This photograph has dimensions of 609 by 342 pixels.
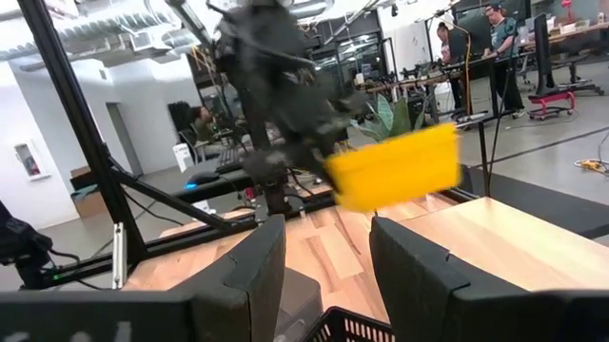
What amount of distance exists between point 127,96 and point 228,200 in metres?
4.43

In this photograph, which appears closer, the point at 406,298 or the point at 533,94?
the point at 406,298

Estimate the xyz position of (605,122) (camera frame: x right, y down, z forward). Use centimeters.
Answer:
(295.8, -49.5, 299.4)

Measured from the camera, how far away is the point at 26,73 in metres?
3.82

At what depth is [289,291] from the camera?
0.36m

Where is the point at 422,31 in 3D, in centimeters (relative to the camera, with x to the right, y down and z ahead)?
(153.7, -181.6, 394.6)

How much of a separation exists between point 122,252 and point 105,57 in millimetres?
4868

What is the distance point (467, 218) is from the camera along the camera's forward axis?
499 mm

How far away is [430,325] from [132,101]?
531.9cm

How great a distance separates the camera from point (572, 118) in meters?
3.37

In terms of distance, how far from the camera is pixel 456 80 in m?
3.65

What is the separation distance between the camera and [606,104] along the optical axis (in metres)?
3.53

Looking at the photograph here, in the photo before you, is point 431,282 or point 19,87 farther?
point 19,87

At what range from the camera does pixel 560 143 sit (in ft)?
9.10

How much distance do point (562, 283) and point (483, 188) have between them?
16.68 inches

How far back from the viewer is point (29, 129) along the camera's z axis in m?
3.82

